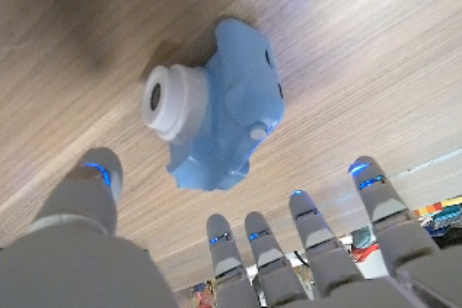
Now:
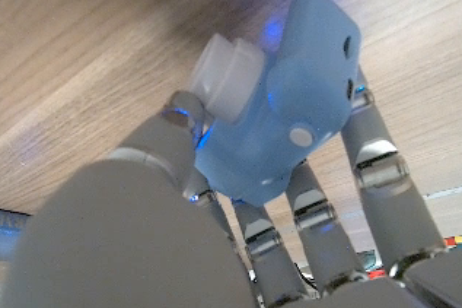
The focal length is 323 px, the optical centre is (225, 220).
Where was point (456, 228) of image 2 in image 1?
[439, 194]
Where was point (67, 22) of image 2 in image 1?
[86, 87]
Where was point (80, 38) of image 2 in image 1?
[97, 97]
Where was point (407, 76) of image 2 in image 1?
[373, 79]
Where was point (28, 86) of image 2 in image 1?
[51, 141]
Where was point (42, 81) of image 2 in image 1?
[64, 134]
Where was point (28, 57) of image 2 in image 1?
[52, 118]
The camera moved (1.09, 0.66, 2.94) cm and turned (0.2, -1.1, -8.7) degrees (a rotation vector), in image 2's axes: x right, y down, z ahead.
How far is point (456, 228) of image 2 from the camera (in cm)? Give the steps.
In image 1: (439, 194)
Lens distortion: small
Corrected for the turn = (439, 194) rotated by (-0.2, 1.1, 8.7) degrees = (449, 228)
Disparity in x = 449 - 456 = -7 px, too small to triangulate
Depth ~ 52.8 cm
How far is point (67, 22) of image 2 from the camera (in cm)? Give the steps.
In image 1: (86, 87)
Lens distortion: small, but non-square pixels can throw off triangulation
Depth ~ 14.6 cm
